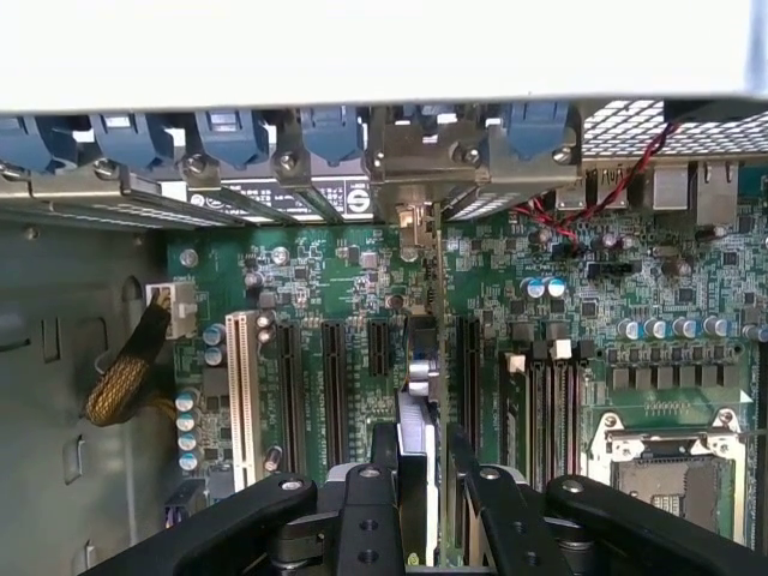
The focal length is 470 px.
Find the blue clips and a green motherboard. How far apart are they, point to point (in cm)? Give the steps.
Blue clips: at (330, 126), depth ≈ 9.1 cm
Green motherboard: at (348, 288), depth ≈ 21.6 cm
Difference in the image plane ≈ 3.1 cm
Depth difference = 21.6 - 9.1 = 12.5 cm
Straight-line distance = √(difference in the image plane² + depth difference²) = √(3.1² + 12.5²) = 12.9 cm
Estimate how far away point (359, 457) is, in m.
0.221
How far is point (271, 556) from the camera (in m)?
0.094
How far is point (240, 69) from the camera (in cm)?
6.2
